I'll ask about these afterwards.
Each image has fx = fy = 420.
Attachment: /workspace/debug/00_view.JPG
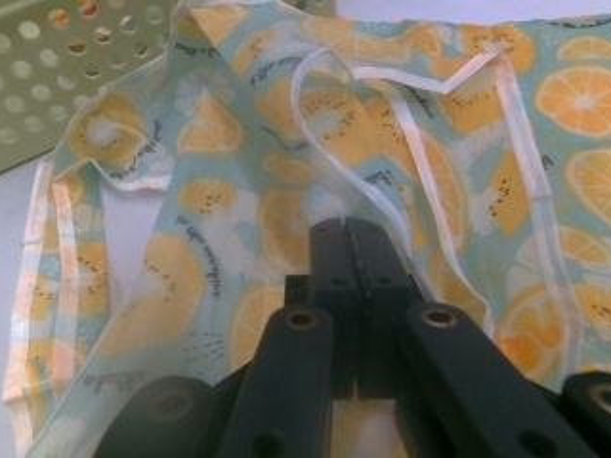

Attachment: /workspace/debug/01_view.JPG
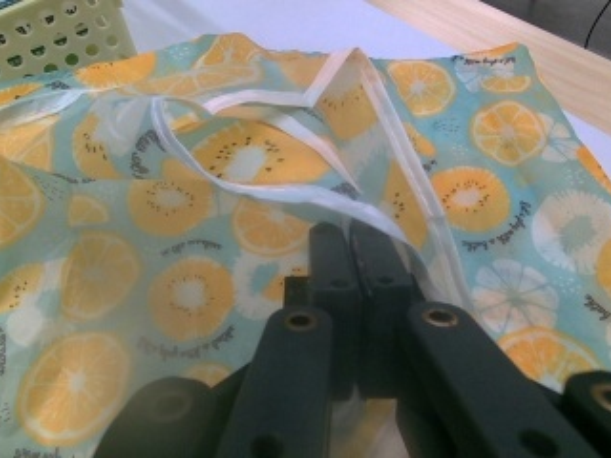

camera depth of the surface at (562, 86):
31.5 cm.
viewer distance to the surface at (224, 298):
16.9 cm.
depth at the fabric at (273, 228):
16.6 cm.
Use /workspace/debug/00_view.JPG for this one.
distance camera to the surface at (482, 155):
19.6 cm.
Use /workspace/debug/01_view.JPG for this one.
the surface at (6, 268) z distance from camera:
18.9 cm.
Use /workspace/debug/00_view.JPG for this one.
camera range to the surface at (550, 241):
16.7 cm.
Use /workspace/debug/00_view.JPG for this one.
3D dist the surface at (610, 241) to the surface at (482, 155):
6.4 cm.
